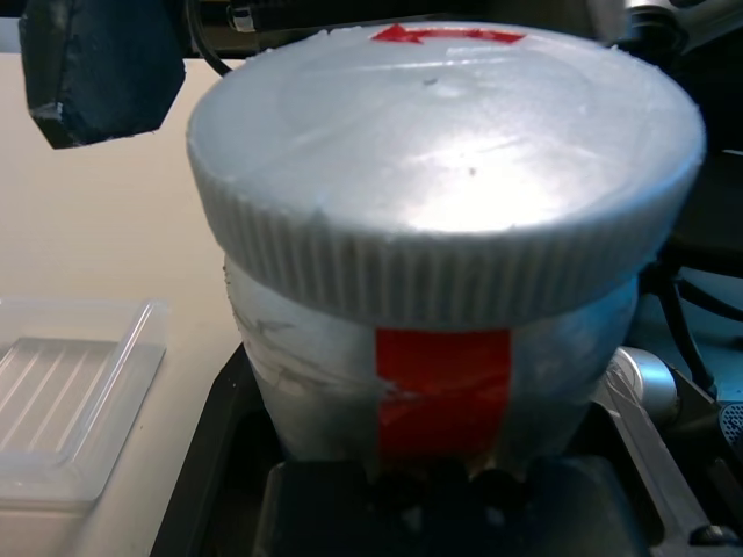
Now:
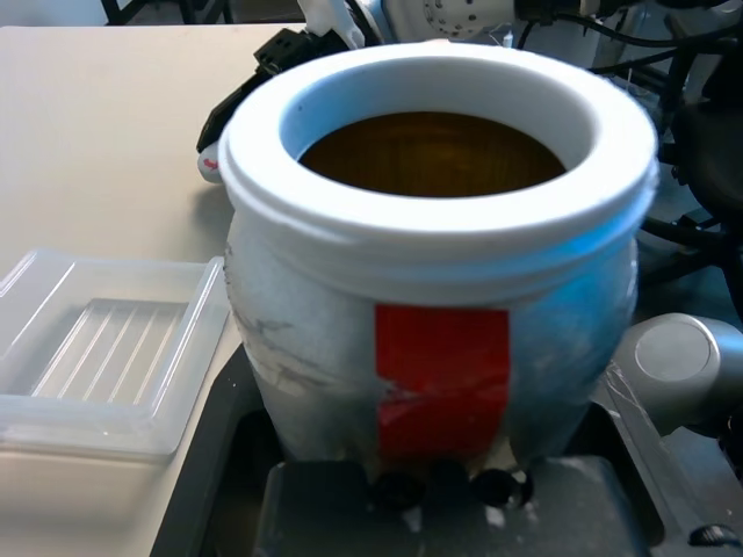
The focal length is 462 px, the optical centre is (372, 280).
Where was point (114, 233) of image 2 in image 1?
[48, 270]
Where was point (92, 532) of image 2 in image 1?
out of view
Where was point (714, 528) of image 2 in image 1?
on the gripper
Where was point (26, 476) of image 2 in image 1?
out of view
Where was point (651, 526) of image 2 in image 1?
on the gripper
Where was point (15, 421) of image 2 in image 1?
out of view
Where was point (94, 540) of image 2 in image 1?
out of view
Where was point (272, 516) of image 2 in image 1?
on the gripper
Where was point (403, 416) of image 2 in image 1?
on the gripper
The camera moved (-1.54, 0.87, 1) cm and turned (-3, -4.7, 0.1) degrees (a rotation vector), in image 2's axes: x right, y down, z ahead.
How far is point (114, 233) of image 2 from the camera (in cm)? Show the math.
Same point in image 1: (48, 270)
Lens distortion: small
Without the rotation = (48, 270) rotated by (3, 4.7, -0.1) degrees = (101, 247)
Shift in y = 247 - 233 = 14 px
Pixels from centre = 247 - 280 = -33 px
Depth = (focal length × move down - pixels from centre × move ahead) / shift = (462 × 0.87 - (-33) × 1) / 14 = (401.94 - (-33)) / 14 = 434.94 / 14 = 31.1 cm
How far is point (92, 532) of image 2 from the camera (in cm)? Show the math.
Same point in image 1: out of view, so can't triangulate
Depth by eye ≈ 17.9 cm
